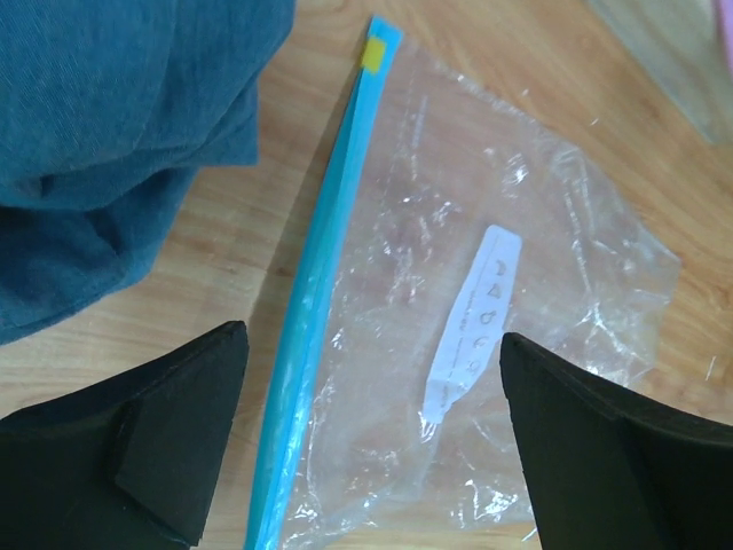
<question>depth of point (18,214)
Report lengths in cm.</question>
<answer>roughly 14.5 cm</answer>
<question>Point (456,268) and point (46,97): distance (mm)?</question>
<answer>roughly 213 mm</answer>
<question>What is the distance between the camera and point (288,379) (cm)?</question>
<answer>roughly 20.0 cm</answer>
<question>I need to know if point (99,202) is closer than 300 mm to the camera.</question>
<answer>yes</answer>
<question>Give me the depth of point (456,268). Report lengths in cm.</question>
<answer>roughly 26.7 cm</answer>
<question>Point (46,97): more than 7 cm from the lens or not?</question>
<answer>yes</answer>
